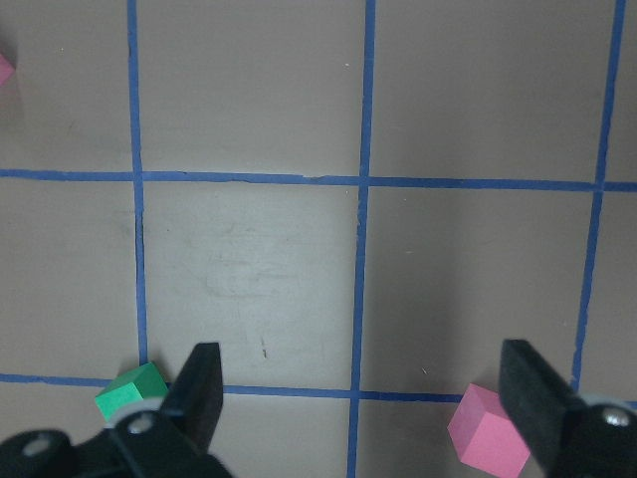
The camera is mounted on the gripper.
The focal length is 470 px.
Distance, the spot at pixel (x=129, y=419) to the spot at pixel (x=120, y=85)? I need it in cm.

45.7 centimeters

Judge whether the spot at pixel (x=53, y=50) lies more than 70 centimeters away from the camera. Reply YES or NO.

NO

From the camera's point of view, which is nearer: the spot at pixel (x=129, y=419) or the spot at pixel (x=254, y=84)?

the spot at pixel (x=129, y=419)

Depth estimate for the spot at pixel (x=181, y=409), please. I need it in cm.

10.9 centimeters

